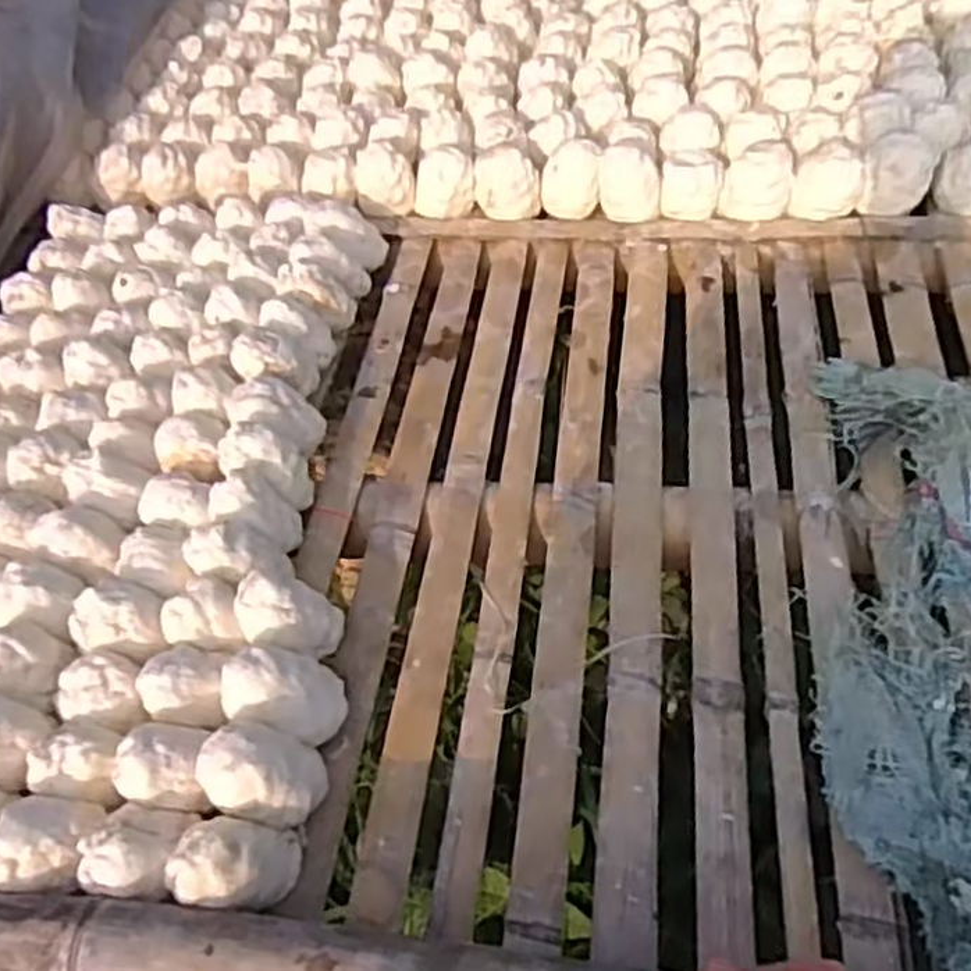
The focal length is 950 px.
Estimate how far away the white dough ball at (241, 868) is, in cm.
67.6
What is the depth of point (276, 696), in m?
0.726
